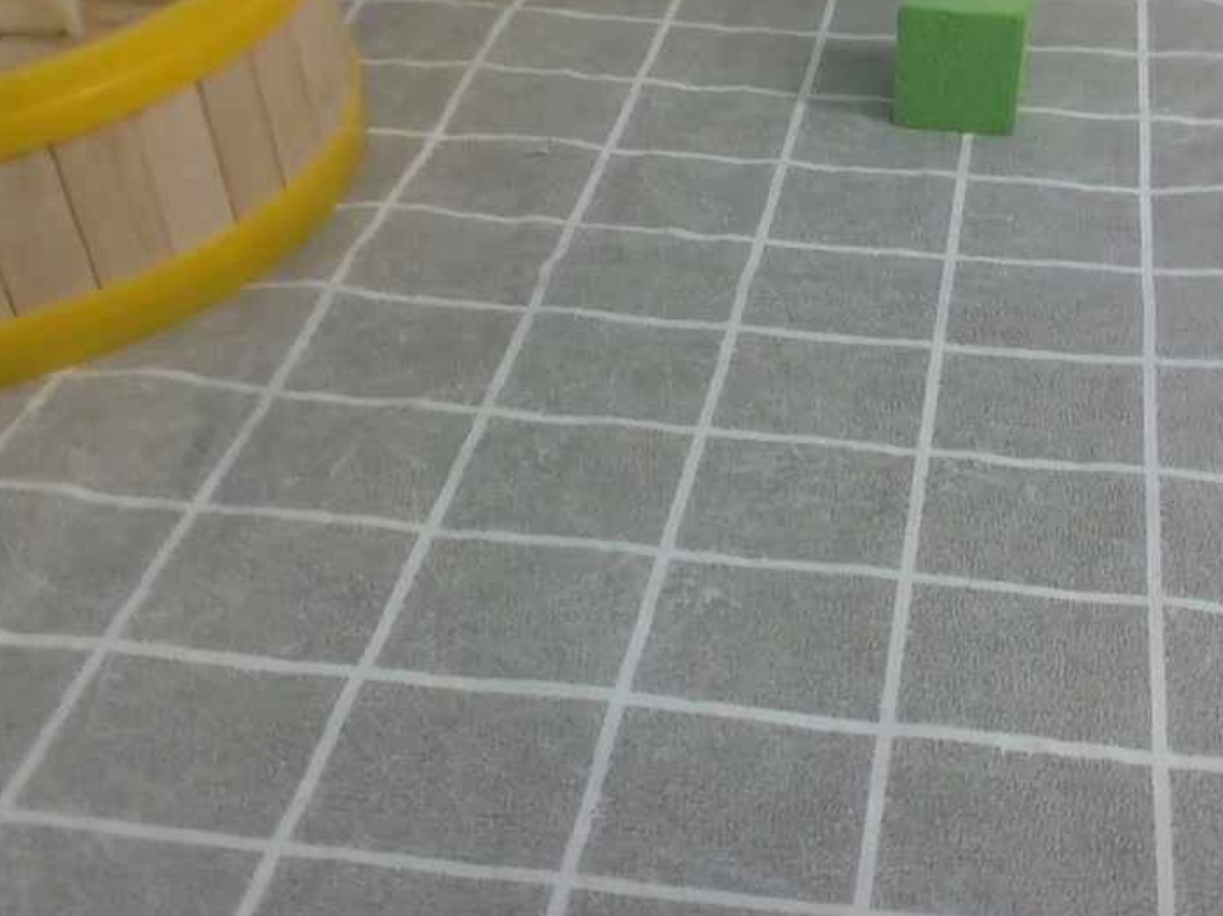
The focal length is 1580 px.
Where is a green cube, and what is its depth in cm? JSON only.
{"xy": [962, 42], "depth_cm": 42.3}
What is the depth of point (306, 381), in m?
0.357
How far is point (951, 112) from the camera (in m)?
0.437
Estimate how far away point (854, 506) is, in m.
0.327
